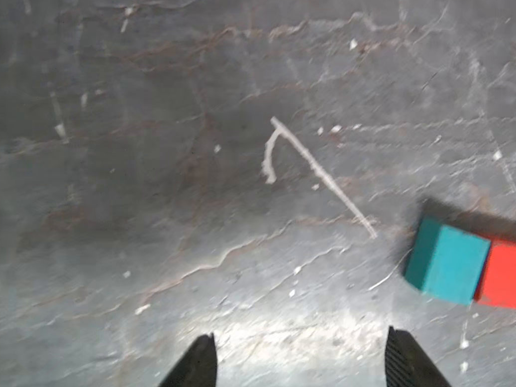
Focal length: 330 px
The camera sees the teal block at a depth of 0.150 m.
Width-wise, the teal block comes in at 0.033 m.
